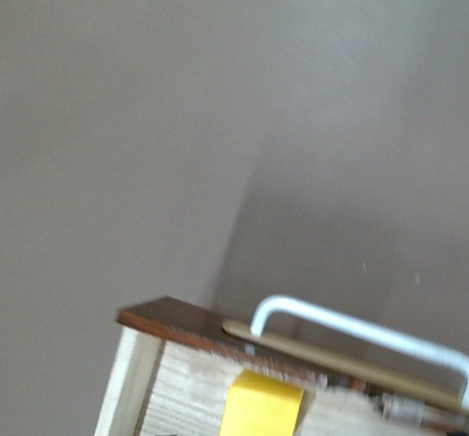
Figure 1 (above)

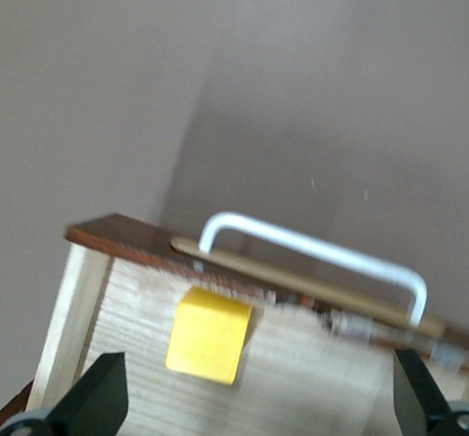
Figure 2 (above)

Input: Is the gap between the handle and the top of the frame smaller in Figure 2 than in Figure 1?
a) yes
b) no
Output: a
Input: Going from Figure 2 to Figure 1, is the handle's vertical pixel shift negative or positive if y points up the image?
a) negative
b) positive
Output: a
